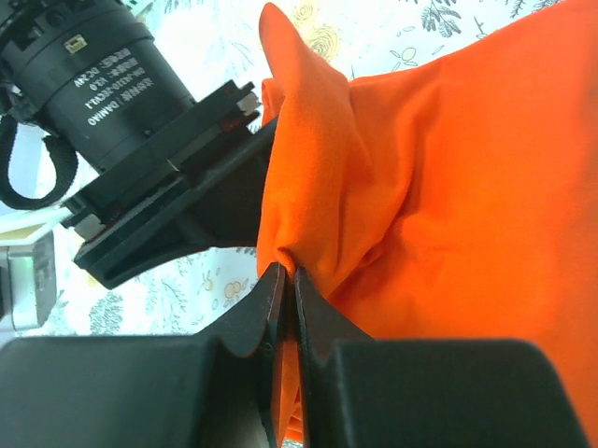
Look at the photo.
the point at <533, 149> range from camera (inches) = 6.3
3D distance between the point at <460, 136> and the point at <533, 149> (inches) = 1.3
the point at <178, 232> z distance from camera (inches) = 5.7
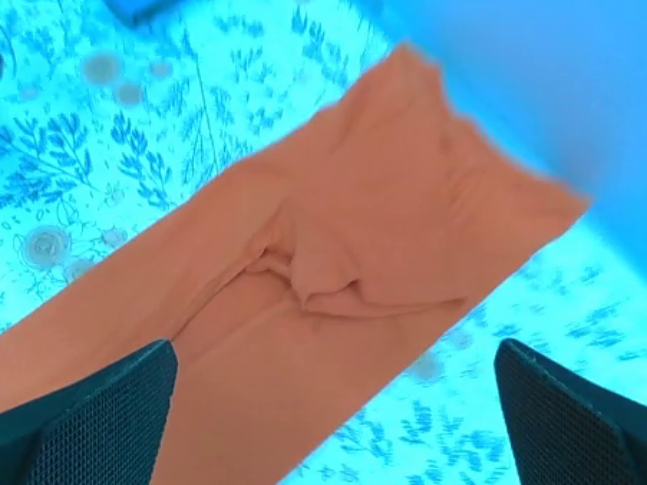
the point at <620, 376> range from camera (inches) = 17.1
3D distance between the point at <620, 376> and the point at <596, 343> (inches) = 1.2
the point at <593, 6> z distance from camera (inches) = 15.2
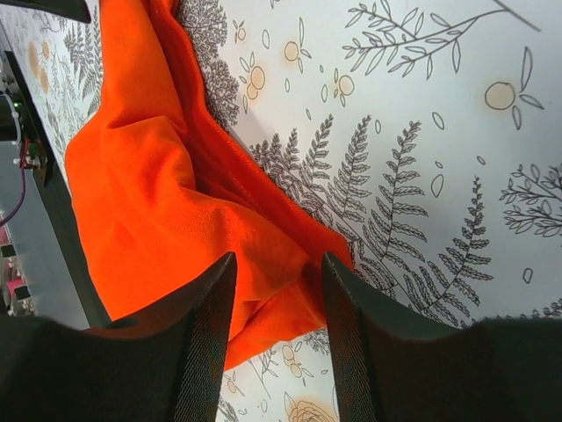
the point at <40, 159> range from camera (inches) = 18.3
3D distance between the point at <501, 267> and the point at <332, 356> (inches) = 2.5
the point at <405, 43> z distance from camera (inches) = 4.8
